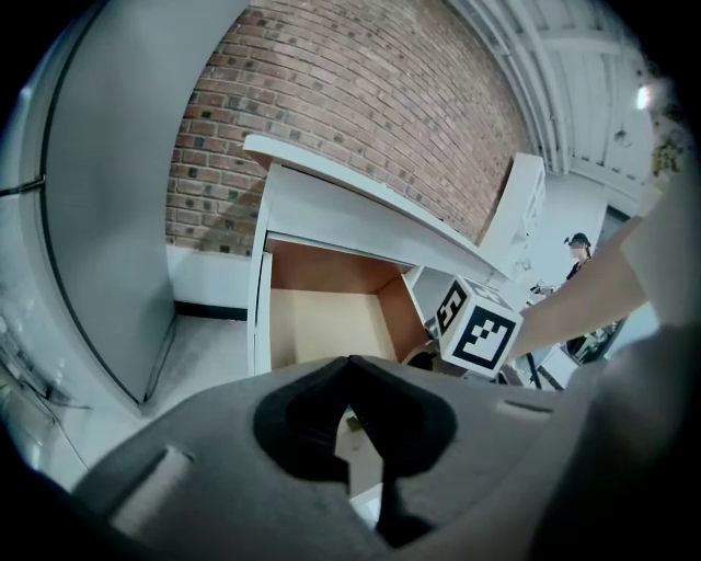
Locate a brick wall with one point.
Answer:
(360, 119)

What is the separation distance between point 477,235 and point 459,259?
1.435 meters

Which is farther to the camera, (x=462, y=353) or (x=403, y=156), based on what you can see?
(x=403, y=156)

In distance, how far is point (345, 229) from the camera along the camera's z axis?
0.228 metres

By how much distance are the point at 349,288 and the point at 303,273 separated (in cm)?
12.6

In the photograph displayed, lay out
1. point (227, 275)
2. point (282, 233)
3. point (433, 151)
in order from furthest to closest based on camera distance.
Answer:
point (433, 151) > point (227, 275) > point (282, 233)

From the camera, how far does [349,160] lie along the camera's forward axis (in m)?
0.657

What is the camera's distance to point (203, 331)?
25.93 inches

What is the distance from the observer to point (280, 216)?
0.183m

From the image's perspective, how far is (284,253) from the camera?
0.230 meters

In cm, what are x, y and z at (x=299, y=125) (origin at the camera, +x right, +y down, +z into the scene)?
(-19.5, -60.1, 50.5)

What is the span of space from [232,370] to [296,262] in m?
0.781

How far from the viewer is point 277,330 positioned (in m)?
0.267

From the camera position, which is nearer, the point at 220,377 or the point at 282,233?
the point at 282,233

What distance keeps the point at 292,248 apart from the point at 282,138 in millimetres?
607

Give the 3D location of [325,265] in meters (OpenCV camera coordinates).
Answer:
(-0.039, -0.019, 0.278)

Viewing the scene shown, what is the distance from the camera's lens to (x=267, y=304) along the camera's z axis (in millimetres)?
188

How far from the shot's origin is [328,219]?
20.9cm
